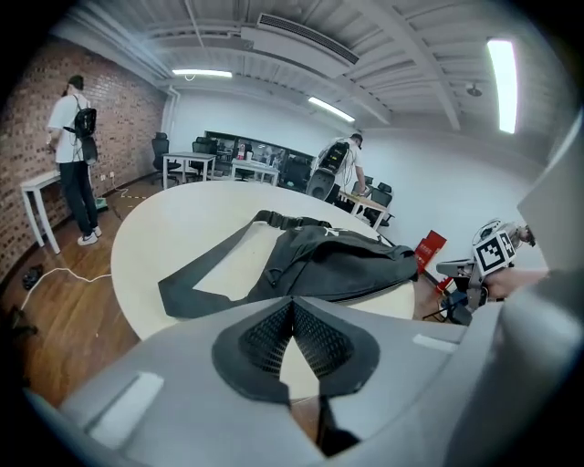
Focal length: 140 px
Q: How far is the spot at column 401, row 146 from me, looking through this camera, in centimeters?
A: 245.1 cm
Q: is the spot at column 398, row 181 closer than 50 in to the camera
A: no
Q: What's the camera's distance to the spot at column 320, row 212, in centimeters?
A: 66.7 cm
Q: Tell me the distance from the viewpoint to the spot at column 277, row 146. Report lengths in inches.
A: 158.2 in
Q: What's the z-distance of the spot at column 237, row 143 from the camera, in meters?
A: 3.657 m
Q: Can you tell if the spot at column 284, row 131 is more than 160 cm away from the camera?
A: yes
